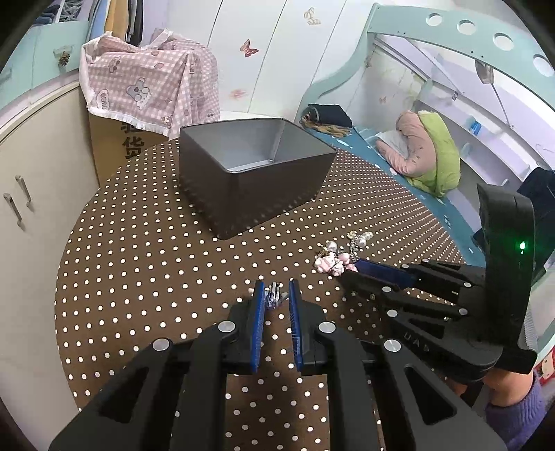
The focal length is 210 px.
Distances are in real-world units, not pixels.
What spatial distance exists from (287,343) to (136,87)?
85.8cm

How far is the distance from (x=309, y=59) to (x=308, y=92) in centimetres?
27.1

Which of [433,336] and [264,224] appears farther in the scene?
[264,224]

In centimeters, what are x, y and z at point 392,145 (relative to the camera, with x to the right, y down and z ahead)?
(86.8, -66.9, 137.8)

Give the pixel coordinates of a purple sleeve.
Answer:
[510, 409]

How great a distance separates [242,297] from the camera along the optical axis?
154 millimetres

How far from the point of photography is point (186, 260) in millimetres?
160

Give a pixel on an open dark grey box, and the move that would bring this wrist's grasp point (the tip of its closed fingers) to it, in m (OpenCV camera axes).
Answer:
[256, 194], offset (-0.018, -0.066, 0.043)

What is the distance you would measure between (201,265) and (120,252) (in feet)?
0.242

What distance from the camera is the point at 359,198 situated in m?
0.304

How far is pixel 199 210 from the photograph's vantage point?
0.629 ft

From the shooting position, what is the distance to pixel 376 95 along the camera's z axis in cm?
146.1

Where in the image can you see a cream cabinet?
[31,180]

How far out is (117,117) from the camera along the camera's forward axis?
53.6cm

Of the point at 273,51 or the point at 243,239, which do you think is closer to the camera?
the point at 243,239

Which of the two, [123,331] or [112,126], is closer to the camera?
[123,331]

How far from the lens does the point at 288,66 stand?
1.190 meters

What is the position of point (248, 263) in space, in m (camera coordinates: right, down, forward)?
(-0.025, 0.025, 0.177)

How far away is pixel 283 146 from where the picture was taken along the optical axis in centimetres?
27.3

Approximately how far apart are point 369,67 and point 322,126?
75.0 centimetres
